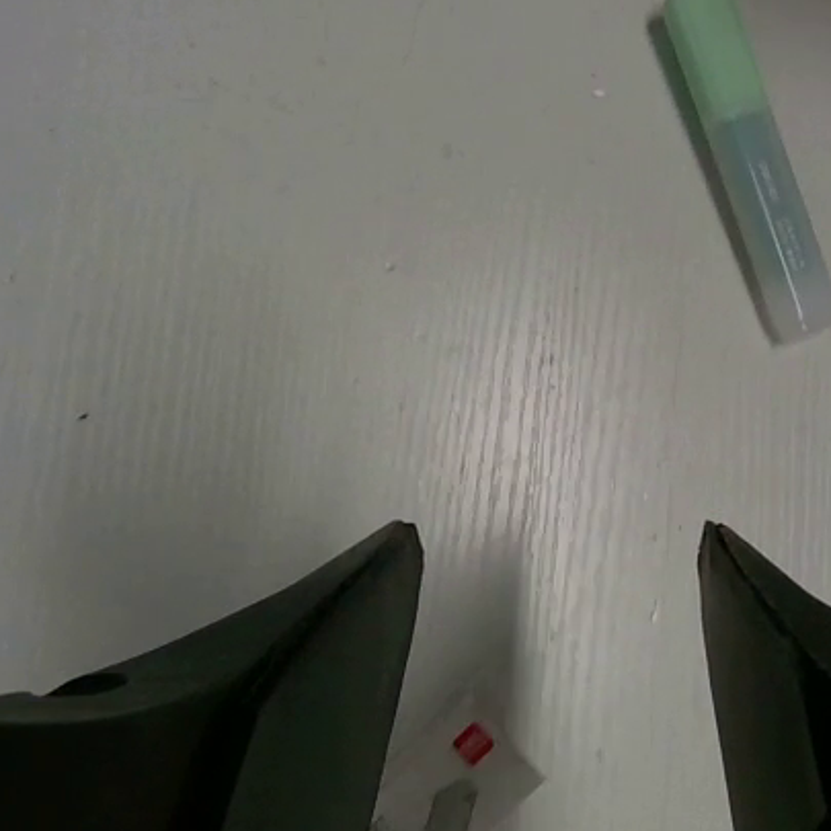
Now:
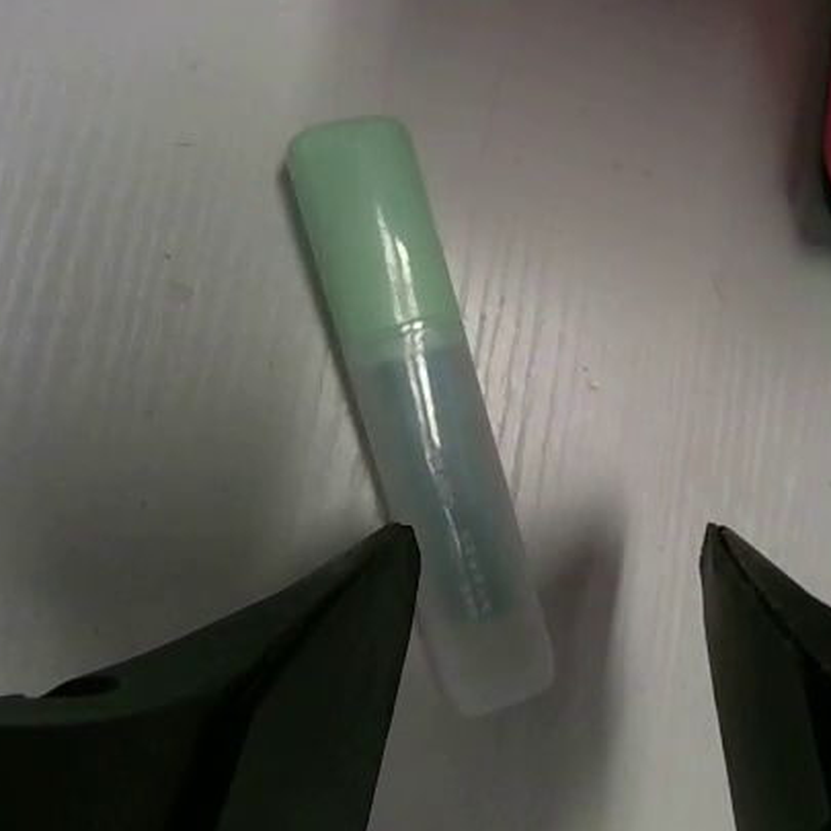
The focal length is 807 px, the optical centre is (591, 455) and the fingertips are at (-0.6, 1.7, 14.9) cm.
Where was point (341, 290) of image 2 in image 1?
[702, 78]
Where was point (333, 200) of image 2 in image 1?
[692, 25]
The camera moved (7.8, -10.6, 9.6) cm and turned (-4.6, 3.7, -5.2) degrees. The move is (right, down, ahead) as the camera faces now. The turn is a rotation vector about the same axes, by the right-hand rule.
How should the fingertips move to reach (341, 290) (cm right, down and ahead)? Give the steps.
In image 1: (702, 78)
Lens distortion: small
With the camera's turn undone = (702, 78) rotated by (4.6, -3.7, 5.2) degrees = (691, 9)
Shift in x = 691 − 341 = 350 px
Pixels from centre = 691 − 591 = 100 px
Depth = (focal length × move right − pixels from centre × move ahead) / shift = (807 × 7.8 − 100 × 9.6) / 350 = (6294.6 − 960) / 350 = 5334.6 / 350 = 15.2 cm
Right of the camera = (x − centre x) × depth / focal length = (341 − 591) × 15.2 / 807 = -4.7 cm
Down from the camera = (y − centre y) × depth / focal length = (290 − 455) × 15.2 / 807 = -3.1 cm
From the fingertips = (right, down, depth) − fingertips = (-4.7, -3.1, 15.2) − (-0.6, 1.7, 14.9) = (-4.1, -4.8, 0.3) cm
Would closing now pinch that exact spot? no
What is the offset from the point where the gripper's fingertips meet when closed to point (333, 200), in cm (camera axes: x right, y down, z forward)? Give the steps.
In image 1: (692, 25)
Lens distortion: small
With the camera's turn undone = (692, 25) rotated by (4.6, -3.7, 5.2) degrees = (686, -49)
Shift in x = 686 − 333 = 353 px
Pixels from centre = 686 − 591 = 95 px
Depth = (focal length × move right − pixels from centre × move ahead) / shift = (807 × 7.8 − 95 × 9.6) / 353 = (6294.6 − 912) / 353 = 5382.6 / 353 = 15.2 cm
Right of the camera = (x − centre x) × depth / focal length = (333 − 591) × 15.2 / 807 = -4.9 cm
Down from the camera = (y − centre y) × depth / focal length = (200 − 455) × 15.2 / 807 = -4.8 cm
From the fingertips = (right, down, depth) − fingertips = (-4.9, -4.8, 15.2) − (-0.6, 1.7, 14.9) = (-4.3, -6.5, 0.3) cm
Would closing now pinch that exact spot? no
